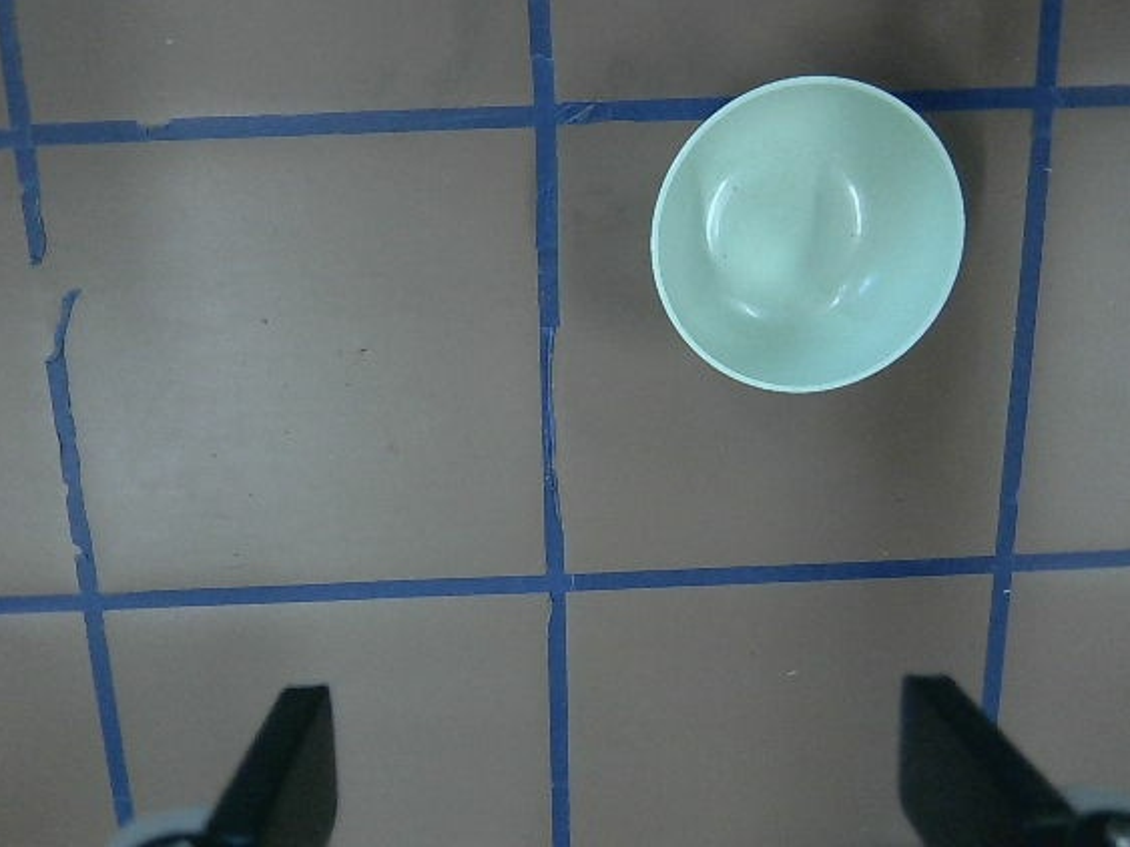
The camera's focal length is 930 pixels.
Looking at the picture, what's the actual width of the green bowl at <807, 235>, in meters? 0.13 meters.
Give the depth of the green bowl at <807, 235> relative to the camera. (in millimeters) 448 millimeters.
